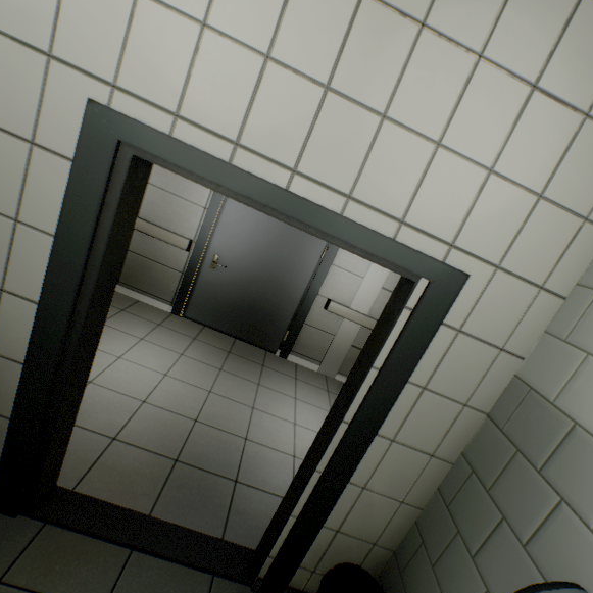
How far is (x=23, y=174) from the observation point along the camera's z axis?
54.2 inches

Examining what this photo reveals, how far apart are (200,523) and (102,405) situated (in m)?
1.29

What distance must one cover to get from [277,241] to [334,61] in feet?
11.0

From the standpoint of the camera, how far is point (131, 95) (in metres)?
1.30

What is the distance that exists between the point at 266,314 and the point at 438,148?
149 inches

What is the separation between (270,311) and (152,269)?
180 cm

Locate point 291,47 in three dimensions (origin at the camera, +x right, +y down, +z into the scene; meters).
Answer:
(-0.02, -0.94, 1.25)

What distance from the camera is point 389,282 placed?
4.74 m

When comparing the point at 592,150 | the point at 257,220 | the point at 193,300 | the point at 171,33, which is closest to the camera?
the point at 171,33

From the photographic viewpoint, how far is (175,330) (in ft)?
14.6

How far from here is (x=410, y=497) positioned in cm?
179

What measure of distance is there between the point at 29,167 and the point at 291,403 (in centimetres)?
336

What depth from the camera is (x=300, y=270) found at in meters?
4.69

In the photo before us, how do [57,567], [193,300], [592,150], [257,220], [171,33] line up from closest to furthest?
[171,33] < [592,150] < [57,567] < [257,220] < [193,300]

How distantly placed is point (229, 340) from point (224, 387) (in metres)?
1.19

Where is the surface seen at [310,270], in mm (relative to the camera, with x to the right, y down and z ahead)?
(206, -363, 4687)

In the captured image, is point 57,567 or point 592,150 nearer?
point 592,150

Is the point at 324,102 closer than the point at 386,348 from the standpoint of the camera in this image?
Yes

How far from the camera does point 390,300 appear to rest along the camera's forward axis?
1677mm

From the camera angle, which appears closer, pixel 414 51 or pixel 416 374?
pixel 414 51

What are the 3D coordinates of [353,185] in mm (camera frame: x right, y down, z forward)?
(241, -467, 1372)

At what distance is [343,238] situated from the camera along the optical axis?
1.41 meters

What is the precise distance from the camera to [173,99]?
1298 mm
